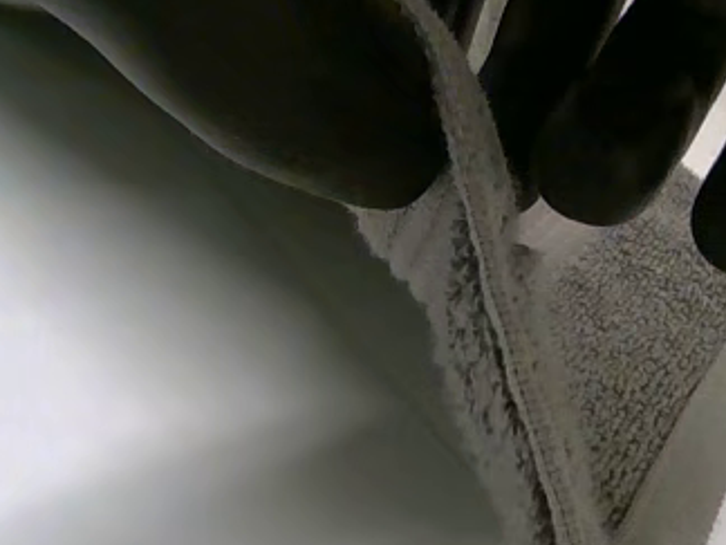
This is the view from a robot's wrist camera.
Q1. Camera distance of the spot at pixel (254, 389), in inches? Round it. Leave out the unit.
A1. 11

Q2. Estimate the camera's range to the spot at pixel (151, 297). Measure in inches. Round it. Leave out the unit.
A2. 12

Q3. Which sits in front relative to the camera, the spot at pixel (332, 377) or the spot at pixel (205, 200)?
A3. spot at pixel (332, 377)

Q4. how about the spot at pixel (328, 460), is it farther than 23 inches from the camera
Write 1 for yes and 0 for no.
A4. 0

